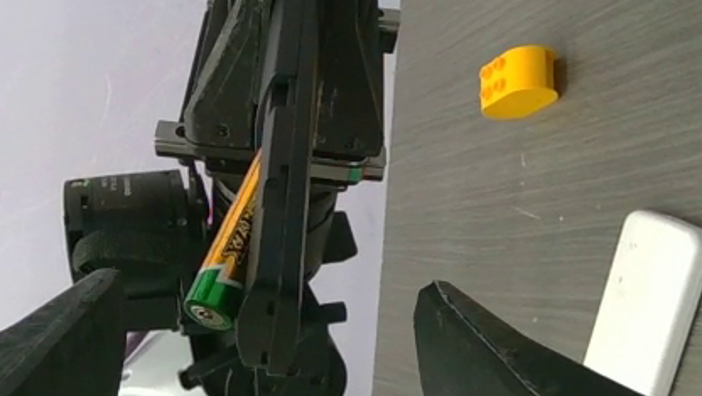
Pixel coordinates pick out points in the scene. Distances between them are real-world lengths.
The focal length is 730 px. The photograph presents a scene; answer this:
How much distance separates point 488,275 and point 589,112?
0.155 m

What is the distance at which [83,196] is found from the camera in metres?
0.311

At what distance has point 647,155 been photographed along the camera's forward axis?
1.453 feet

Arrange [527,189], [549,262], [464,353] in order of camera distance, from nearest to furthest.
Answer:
1. [464,353]
2. [549,262]
3. [527,189]

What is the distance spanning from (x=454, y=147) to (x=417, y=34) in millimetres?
159

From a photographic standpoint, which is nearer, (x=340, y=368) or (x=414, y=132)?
(x=340, y=368)

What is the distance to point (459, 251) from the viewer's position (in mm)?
629

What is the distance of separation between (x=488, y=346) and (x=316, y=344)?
0.240 m

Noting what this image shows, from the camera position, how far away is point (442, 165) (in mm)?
673

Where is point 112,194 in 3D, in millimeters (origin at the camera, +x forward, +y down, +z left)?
(312, -1, 105)

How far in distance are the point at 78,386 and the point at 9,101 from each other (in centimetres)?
69.3

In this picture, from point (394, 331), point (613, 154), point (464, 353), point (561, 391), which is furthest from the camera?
point (394, 331)

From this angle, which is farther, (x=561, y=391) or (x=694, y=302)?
(x=694, y=302)

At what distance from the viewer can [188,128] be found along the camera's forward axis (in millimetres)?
232

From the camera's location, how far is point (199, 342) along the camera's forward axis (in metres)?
0.347

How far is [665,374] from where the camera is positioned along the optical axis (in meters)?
0.400

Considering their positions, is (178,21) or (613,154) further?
(178,21)

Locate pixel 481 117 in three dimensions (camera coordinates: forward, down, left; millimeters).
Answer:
(620, -67, -107)

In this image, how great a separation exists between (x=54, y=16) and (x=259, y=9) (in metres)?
0.637

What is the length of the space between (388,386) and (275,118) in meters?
0.606

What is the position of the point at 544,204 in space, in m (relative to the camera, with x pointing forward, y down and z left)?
(0.528, 0.005, -0.134)

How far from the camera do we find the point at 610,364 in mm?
425

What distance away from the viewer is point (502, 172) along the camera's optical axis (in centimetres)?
58.1
